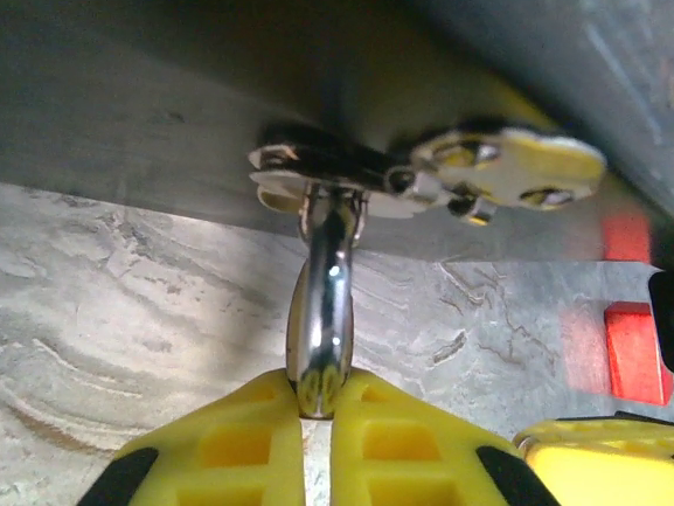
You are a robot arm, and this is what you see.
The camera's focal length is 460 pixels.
- With the photo rotated by two full turns, is the red block at (640, 376) to the left or right of the metal hasp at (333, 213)?
(A) left
(B) right
- (B) right
- Splitting the image with a vertical line between the metal hasp and the red block at (640, 376), is the red block at (640, 376) in the left or right part?
(A) right
(B) left
- (A) right
- If a cord tied at the lens exactly reached the red block at (640, 376), would it be too short for the metal hasp?
(A) no
(B) yes
- (A) no
- Reading the picture as a north-up map, is the metal hasp further north than the red block at (640, 376)?
(A) yes
(B) no
- (A) yes
